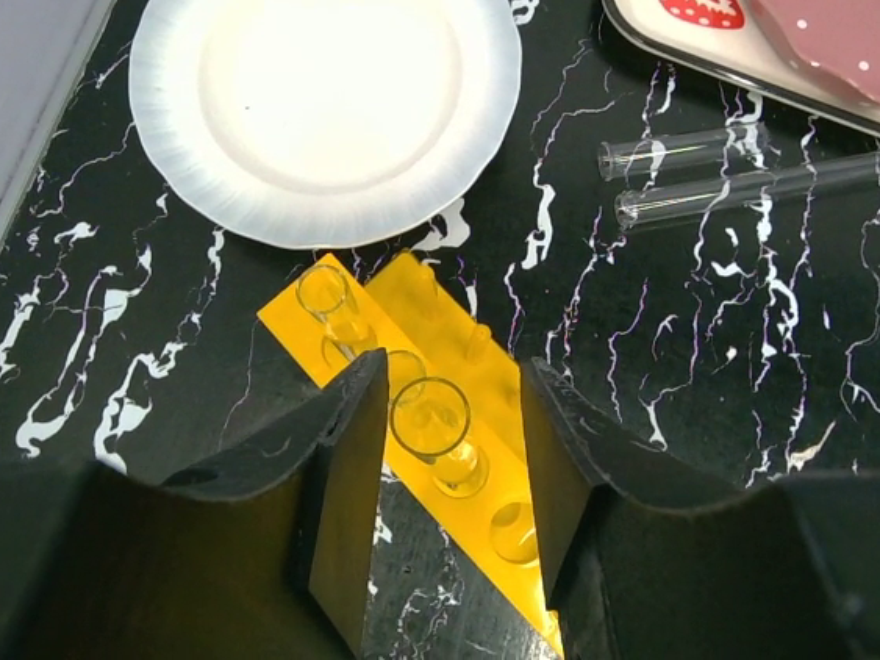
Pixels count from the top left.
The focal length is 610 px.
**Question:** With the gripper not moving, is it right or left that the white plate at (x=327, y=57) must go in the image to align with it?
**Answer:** right

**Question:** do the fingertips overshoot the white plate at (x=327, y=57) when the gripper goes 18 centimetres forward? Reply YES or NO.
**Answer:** NO

